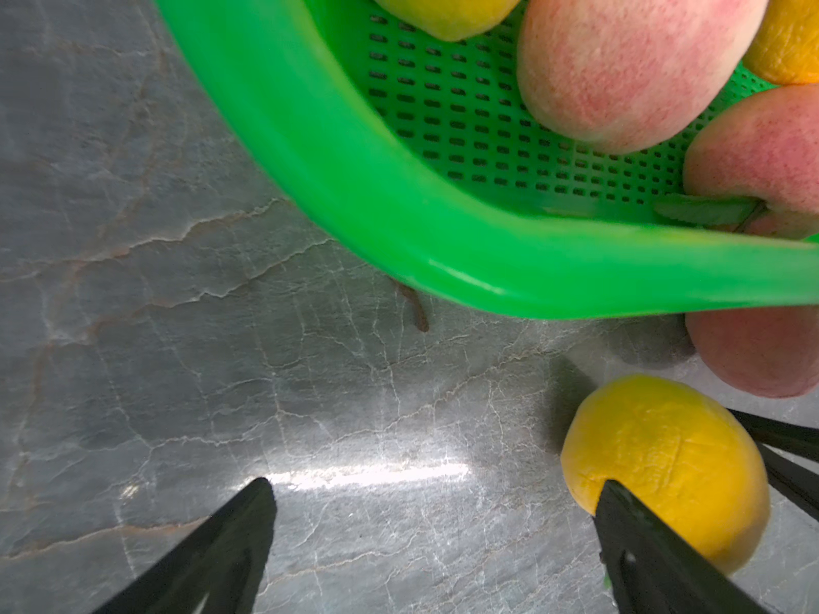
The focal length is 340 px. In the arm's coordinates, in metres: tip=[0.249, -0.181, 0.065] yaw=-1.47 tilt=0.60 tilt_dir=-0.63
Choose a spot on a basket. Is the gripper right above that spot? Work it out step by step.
Basket: at (336, 94)
Spot straight below the gripper: (376, 427)
Offset right in the picture ≈ -0.031 m
Offset up in the picture ≈ 0.079 m
Picture right, in the arm's axes = (cos(yaw), sin(yaw)) = (cos(-1.47), sin(-1.47)) = (0.101, -0.995)
Picture up, in the arm's axes = (-sin(yaw), cos(yaw)) = (0.995, 0.101)
Move = offset right × picture right + offset up × picture up = -0.031 × (0.101, -0.995) + 0.079 × (0.995, 0.101) = (0.075, 0.039) m
Target = tip + move = (0.249, -0.181) + (0.075, 0.039) = (0.324, -0.142) m
Distance to move = √(0.075² + 0.039²) = 0.085 m
Lined up (within 0.02 m)? 0.085 ≥ 0.02, so no
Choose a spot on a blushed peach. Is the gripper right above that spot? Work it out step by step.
Blushed peach: at (789, 148)
Spot straight below the gripper: (376, 427)
Offset right in the picture ≈ 0.170 m
Offset up in the picture ≈ 0.113 m
Picture right, in the arm's axes = (cos(yaw), sin(yaw)) = (cos(-1.47), sin(-1.47)) = (0.101, -0.995)
Picture up, in the arm's axes = (-sin(yaw), cos(yaw)) = (0.995, 0.101)
Move = offset right × picture right + offset up × picture up = 0.170 × (0.101, -0.995) + 0.113 × (0.995, 0.101) = (0.130, -0.158) m
Target = tip + move = (0.249, -0.181) + (0.130, -0.158) = (0.379, -0.339) m
Distance to move = √(0.130² + (-0.158)²) = 0.205 m
Lined up (within 0.02 m)? 0.205 ≥ 0.02, so no
